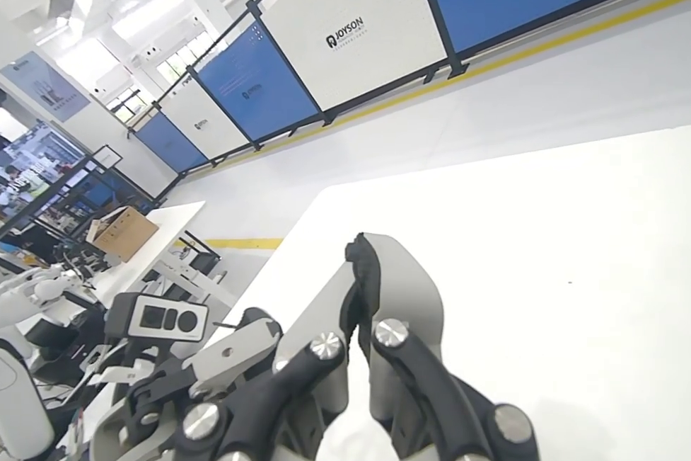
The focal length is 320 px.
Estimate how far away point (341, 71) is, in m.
2.672
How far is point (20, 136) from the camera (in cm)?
352.5
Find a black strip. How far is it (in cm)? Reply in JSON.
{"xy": [456, 64], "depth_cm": 231.2}
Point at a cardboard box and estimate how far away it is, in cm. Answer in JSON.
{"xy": [123, 231], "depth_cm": 143.3}
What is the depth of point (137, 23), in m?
4.180
